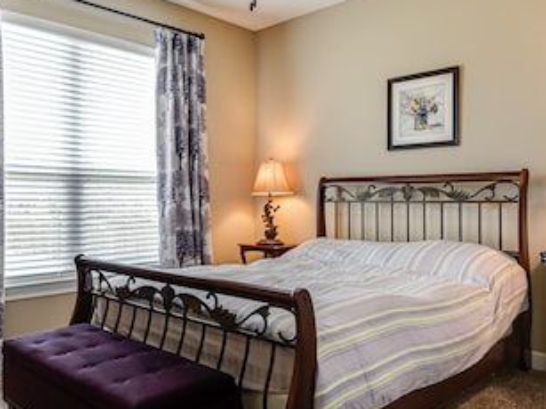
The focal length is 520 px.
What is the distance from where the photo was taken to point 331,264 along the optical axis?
11.7 feet

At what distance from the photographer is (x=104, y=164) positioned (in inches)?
156

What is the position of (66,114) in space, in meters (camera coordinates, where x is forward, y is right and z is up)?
(3.75, -1.52, 0.66)

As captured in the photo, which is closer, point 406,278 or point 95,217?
point 406,278

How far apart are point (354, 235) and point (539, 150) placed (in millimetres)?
1544

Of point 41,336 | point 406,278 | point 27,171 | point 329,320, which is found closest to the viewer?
point 329,320

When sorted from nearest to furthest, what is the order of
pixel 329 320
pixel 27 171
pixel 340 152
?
1. pixel 329 320
2. pixel 27 171
3. pixel 340 152

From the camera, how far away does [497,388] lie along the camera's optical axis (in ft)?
10.0

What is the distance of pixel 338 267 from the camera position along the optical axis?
342 centimetres

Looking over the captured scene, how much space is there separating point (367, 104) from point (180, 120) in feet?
5.09

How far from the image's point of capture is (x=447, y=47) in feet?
12.4

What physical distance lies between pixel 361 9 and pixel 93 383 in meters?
3.62

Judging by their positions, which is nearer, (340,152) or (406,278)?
(406,278)

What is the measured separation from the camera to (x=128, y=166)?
13.6 feet

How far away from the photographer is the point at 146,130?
167 inches

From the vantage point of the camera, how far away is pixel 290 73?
190 inches

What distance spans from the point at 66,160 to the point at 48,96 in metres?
0.47

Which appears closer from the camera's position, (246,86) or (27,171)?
(27,171)

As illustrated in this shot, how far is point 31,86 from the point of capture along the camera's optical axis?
3554 mm

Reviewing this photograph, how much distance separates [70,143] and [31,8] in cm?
96

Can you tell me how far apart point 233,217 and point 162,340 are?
8.45 feet

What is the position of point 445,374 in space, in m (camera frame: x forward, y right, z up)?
(2.40, 0.79, -0.78)

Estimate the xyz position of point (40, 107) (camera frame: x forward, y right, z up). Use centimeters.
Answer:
(360, -165, 69)
